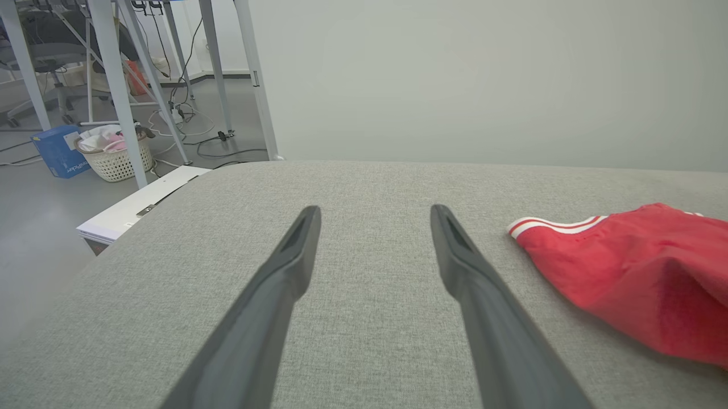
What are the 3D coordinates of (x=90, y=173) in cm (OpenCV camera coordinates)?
(-124.6, -10.1, 122.3)

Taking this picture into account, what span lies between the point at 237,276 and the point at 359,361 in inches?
5.23

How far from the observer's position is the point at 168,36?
86.55 inches

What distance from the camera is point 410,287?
9.11 inches

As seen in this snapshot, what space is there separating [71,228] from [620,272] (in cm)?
136.2

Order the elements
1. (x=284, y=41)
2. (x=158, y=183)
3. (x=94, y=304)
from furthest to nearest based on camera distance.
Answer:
(x=158, y=183)
(x=284, y=41)
(x=94, y=304)

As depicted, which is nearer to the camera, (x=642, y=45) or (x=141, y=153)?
(x=642, y=45)

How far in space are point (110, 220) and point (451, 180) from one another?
30.17 inches

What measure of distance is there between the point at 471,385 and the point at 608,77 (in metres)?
0.640

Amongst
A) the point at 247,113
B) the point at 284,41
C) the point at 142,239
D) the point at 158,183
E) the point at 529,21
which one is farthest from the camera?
the point at 247,113

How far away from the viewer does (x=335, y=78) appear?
603 millimetres

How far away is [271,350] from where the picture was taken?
62 mm

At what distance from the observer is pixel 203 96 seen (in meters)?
2.305

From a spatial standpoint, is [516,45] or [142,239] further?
[516,45]

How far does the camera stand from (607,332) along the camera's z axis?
19.2cm

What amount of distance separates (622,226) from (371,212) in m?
0.241

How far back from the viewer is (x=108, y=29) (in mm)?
734

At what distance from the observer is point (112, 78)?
79.1cm

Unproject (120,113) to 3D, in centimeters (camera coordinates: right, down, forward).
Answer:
(-75.7, -25.8, 84.2)

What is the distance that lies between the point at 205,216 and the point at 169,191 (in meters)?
0.528

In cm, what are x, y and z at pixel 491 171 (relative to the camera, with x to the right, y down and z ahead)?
(18.9, -3.5, 40.5)

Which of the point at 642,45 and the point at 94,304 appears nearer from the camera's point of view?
the point at 94,304

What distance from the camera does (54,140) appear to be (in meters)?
1.100
